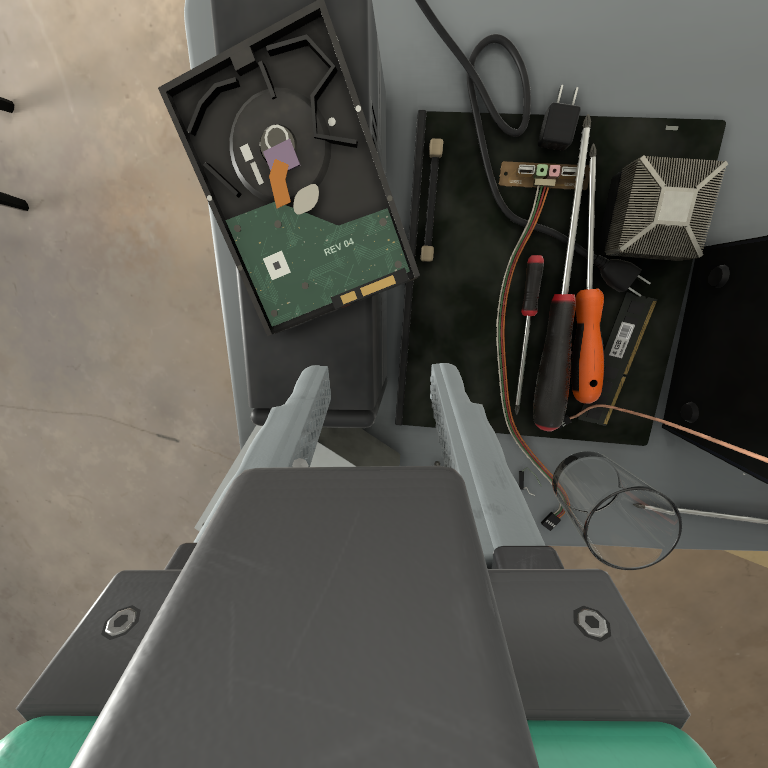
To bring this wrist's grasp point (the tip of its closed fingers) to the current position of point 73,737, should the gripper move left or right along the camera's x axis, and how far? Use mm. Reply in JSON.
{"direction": "left", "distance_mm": 33}

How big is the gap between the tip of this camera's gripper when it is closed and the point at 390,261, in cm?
8.7

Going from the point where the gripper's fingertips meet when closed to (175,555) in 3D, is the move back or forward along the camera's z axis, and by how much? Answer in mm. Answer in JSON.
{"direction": "back", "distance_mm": 96}

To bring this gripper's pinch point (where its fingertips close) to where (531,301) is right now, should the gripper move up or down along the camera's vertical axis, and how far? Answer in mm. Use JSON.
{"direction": "up", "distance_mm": 78}

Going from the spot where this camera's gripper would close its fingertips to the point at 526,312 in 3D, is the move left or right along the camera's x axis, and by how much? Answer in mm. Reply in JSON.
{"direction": "right", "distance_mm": 140}

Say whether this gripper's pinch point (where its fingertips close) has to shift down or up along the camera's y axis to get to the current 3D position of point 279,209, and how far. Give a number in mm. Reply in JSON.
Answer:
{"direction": "up", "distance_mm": 101}

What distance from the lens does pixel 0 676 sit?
5.296ft

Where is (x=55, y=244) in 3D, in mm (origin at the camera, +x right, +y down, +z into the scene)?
(-1023, -434, 1155)

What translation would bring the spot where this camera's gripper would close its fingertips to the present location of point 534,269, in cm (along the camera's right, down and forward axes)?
(14.3, -10.6, 18.0)

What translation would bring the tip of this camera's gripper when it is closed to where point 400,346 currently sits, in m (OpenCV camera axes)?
(0.019, -0.039, 0.225)

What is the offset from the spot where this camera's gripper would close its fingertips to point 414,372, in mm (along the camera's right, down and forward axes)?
(34, -11, 227)

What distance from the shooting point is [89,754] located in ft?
0.080

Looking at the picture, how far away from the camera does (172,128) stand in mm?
1049

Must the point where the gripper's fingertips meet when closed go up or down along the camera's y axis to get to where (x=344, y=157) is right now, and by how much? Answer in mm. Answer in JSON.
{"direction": "up", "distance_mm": 128}

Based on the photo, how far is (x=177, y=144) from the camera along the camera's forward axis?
1058 millimetres

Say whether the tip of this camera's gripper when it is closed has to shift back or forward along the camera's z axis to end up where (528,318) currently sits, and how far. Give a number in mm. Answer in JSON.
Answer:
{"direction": "forward", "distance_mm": 197}

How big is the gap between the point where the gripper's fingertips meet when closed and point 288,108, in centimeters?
16.4

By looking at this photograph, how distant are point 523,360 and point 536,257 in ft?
0.325
